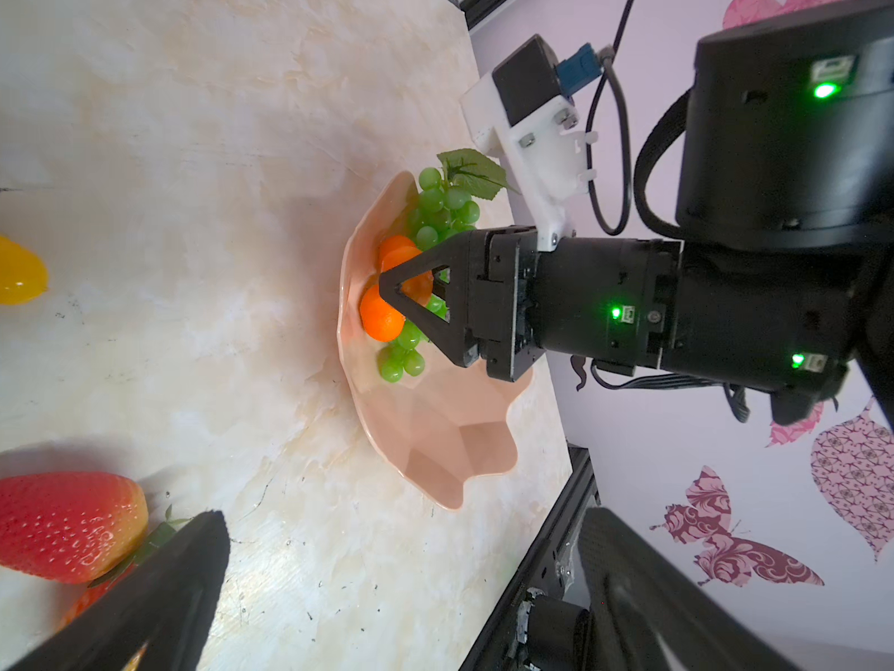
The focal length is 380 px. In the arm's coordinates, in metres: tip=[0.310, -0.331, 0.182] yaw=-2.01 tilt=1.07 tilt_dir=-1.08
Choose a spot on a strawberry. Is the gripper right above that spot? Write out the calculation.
Strawberry: at (57, 525)
Where the gripper would land: (175, 491)
Error right in the picture ≈ -0.050 m
Error up in the picture ≈ -0.007 m
Picture right, in the arm's axes = (cos(yaw), sin(yaw)) = (cos(-2.01), sin(-2.01)) = (-0.425, -0.905)
Picture up, in the arm's axes = (-sin(yaw), cos(yaw)) = (0.905, -0.425)
Move = error right * picture right + error up * picture up = -0.050 * (-0.425, -0.905) + (-0.007) * (0.905, -0.425) = (0.015, 0.048) m
New position = tip + move = (0.310, -0.331) + (0.015, 0.048) = (0.325, -0.283) m
Length of the move = sqrt(0.015^2 + 0.048^2) = 0.050 m
Lined up (within 0.02 m)? 0.050 >= 0.02, so no
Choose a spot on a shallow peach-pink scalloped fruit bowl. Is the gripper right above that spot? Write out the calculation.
Shallow peach-pink scalloped fruit bowl: at (434, 420)
Where the gripper would land: (175, 491)
Error right in the picture ≈ 0.204 m
Error up in the picture ≈ 0.044 m
Picture right, in the arm's axes = (cos(yaw), sin(yaw)) = (cos(-2.01), sin(-2.01)) = (-0.425, -0.905)
Picture up, in the arm's axes = (-sin(yaw), cos(yaw)) = (0.905, -0.425)
Move = error right * picture right + error up * picture up = 0.204 * (-0.425, -0.905) + 0.044 * (0.905, -0.425) = (-0.047, -0.203) m
New position = tip + move = (0.310, -0.331) + (-0.047, -0.203) = (0.263, -0.534) m
Length of the move = sqrt((-0.047)^2 + (-0.203)^2) = 0.208 m
Lined up (within 0.02 m)? 0.208 >= 0.02, so no
